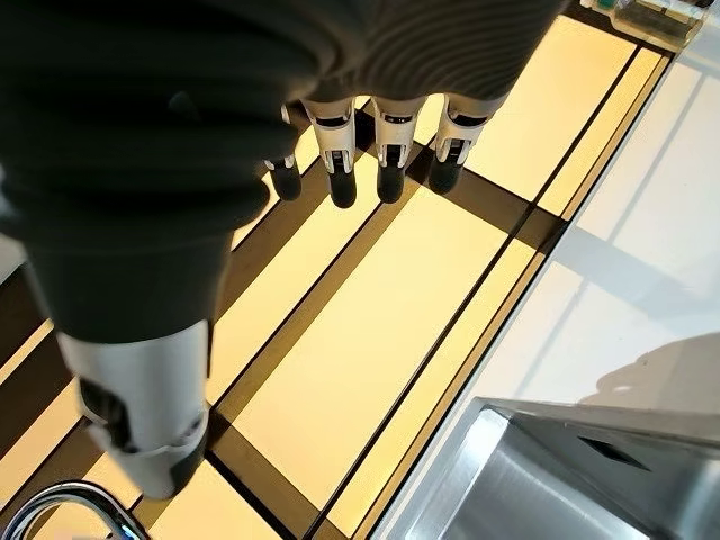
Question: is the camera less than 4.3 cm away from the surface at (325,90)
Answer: no

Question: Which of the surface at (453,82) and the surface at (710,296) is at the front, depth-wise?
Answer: That would be the surface at (453,82).

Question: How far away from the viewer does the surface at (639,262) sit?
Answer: The depth is 47.7 cm.

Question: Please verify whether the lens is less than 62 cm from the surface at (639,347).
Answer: yes

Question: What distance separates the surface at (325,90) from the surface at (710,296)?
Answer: ~57.3 cm

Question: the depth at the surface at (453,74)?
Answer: 9.0 cm from the camera.

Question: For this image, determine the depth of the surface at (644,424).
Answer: 14.8 cm, roughly.

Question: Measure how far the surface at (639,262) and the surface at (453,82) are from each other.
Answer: My estimate is 53.2 cm.

